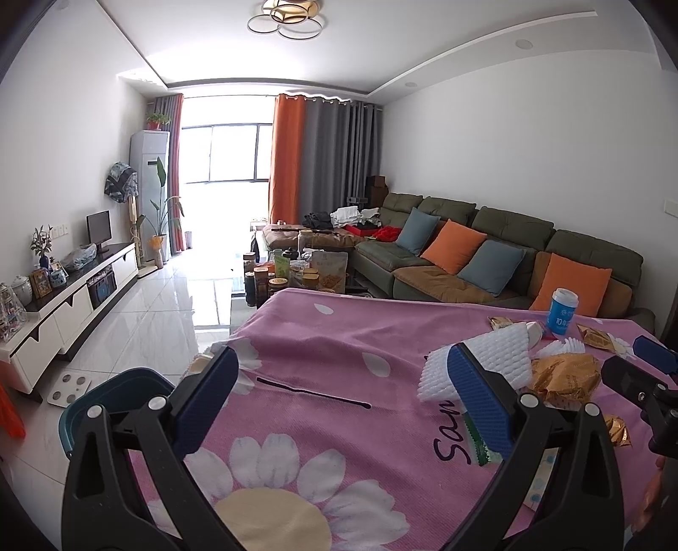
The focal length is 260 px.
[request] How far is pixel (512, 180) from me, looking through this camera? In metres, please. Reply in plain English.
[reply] The depth of pixel (512, 180) is 1.666 metres.
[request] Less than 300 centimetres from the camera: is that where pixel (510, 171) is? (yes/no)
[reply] yes
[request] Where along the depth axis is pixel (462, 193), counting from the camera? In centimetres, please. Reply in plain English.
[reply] From the viewpoint of this photo, pixel (462, 193) is 225.0 centimetres away.
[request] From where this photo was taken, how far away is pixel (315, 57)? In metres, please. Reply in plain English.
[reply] The distance from the camera to pixel (315, 57) is 2.115 metres.
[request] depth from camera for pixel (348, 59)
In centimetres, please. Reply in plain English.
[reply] Pixel (348, 59) sits 214.4 centimetres from the camera.
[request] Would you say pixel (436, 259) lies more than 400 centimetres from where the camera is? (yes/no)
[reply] no
